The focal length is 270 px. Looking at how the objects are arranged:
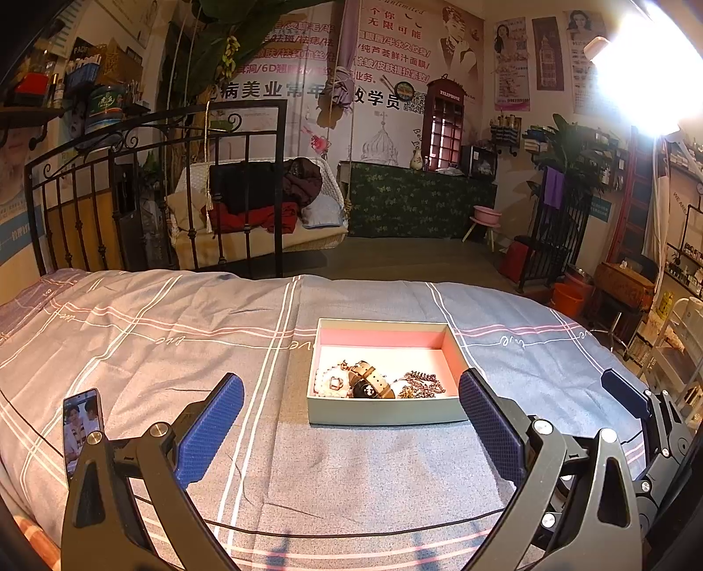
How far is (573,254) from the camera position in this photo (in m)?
2.001

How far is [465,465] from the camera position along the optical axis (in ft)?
0.760

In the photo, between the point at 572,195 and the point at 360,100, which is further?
the point at 360,100

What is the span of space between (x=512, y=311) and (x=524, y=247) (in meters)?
1.700

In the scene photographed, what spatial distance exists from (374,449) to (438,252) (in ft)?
7.998

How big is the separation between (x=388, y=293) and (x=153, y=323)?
1.612 ft

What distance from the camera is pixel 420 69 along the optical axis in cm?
226.8

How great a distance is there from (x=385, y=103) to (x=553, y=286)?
8.328 feet

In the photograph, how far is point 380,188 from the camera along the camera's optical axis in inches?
97.20

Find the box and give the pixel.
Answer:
(382,415)

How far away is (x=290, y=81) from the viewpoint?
2.004 m

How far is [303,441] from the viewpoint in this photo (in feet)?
0.853

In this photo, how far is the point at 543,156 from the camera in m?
1.980

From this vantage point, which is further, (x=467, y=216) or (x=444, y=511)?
(x=467, y=216)

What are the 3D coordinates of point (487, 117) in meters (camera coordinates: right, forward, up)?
(1.804, 2.649, 2.358)

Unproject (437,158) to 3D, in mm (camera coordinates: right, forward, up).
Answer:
(1039, 2826, 1654)

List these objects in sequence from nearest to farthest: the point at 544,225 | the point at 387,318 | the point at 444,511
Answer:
1. the point at 444,511
2. the point at 387,318
3. the point at 544,225

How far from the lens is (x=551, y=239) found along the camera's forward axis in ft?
6.427
